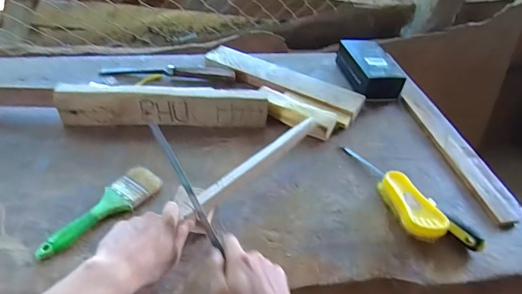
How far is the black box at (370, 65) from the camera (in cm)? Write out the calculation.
Edge pixels: (340, 40), (394, 99)
Physical size parallel to the image plane ≈ 19.9 cm
Size in pixels = √((394 - 340)² + (99 - 40)²) = 80 px
Focal length ≈ 360 px
Distance = focal length × physical size / size in pixels = 360 × 19.9 / 80 = 89.5 cm
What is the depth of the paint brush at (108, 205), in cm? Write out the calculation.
Edge pixels: (37, 259), (152, 172)
Physical size parallel to the image plane ≈ 22.2 cm
Size in pixels = √((152 - 37)² + (259 - 172)²) = 144 px
Distance = focal length × physical size / size in pixels = 360 × 22.2 / 144 = 55.5 cm
